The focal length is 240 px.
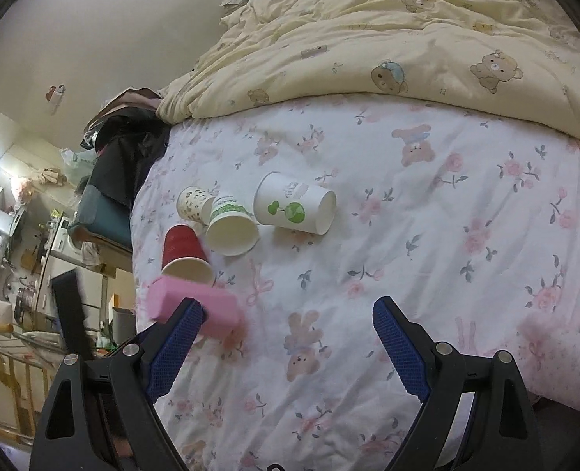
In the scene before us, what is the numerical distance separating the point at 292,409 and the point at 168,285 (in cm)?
18.7

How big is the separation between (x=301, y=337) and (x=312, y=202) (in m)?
0.15

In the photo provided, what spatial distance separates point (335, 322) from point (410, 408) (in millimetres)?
120

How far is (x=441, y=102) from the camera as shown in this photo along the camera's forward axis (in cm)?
23.0

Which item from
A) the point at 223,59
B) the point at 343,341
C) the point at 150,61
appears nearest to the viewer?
the point at 343,341

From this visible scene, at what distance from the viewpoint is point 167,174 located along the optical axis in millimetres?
636

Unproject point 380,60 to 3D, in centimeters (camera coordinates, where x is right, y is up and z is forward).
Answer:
(12.5, 24.0, 24.9)

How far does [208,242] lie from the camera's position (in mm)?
321

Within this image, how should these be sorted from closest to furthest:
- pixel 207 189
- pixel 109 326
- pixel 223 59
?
1. pixel 207 189
2. pixel 223 59
3. pixel 109 326

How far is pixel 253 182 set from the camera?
411 millimetres

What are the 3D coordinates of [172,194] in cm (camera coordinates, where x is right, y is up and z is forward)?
(-30.9, 10.6, 57.0)

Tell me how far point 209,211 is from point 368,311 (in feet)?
1.00

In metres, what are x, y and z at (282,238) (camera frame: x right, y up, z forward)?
(-0.010, -0.004, 0.321)

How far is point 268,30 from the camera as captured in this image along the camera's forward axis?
0.56 m

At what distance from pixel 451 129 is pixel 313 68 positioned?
24.0 centimetres

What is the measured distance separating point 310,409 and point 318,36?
0.61 meters

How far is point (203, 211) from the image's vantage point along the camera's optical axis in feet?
1.29

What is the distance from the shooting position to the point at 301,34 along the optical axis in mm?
404

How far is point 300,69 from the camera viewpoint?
346 millimetres

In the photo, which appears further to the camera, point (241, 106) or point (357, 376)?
point (241, 106)

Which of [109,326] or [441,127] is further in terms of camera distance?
[109,326]

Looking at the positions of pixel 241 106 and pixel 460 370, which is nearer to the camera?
pixel 460 370

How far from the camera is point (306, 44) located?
0.37m
